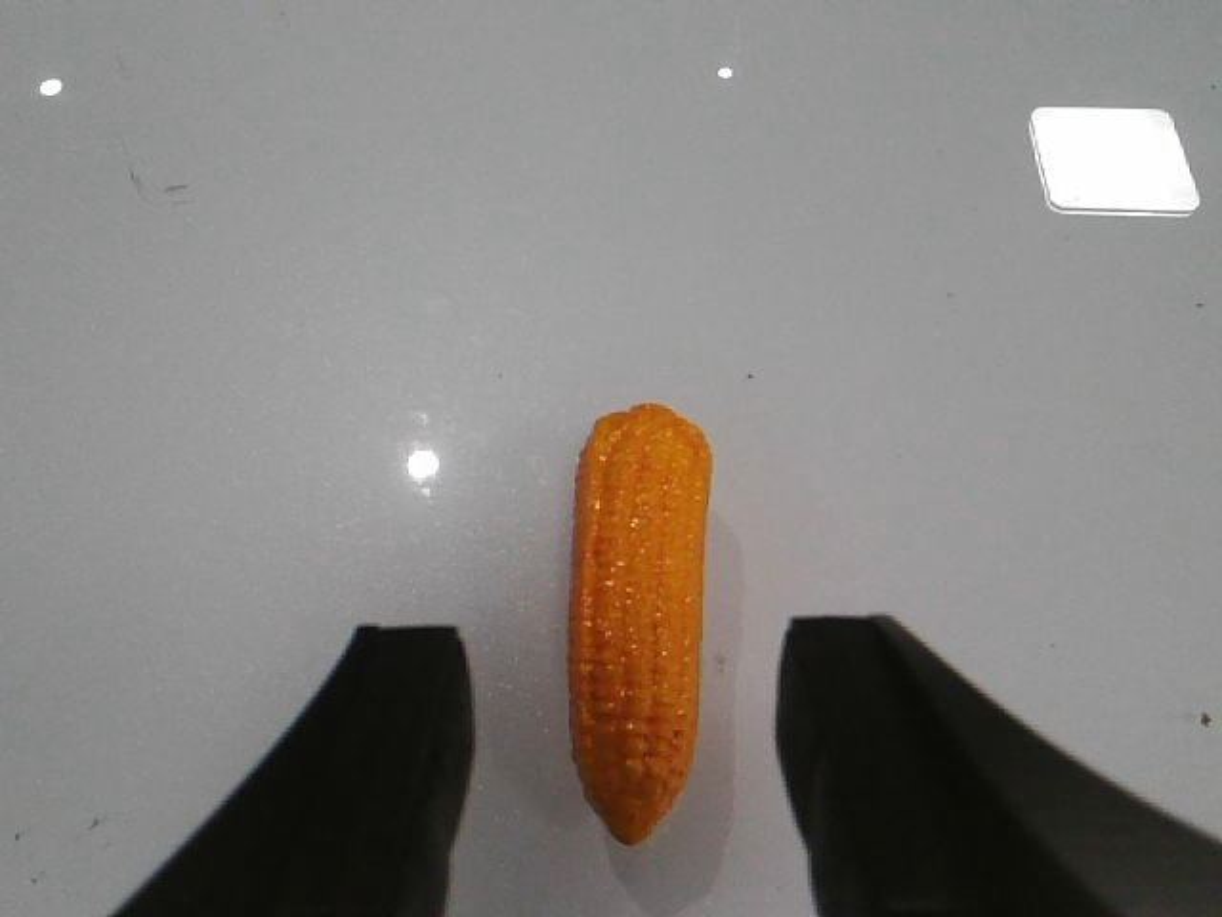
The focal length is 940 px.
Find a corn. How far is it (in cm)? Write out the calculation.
Position in the image: (638, 616)
Opposite edges: (623, 843), (648, 404)
Size in the image = √((648 − 623)² + (843 − 404)²) = 440 px
True size ≈ 13.4 cm
Distance from the camera = focal length × true size ÷ size in the image = 940 × 13.4 ÷ 440 = 28.6 cm
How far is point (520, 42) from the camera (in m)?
0.49
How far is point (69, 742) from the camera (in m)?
0.30
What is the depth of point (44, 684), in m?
0.31
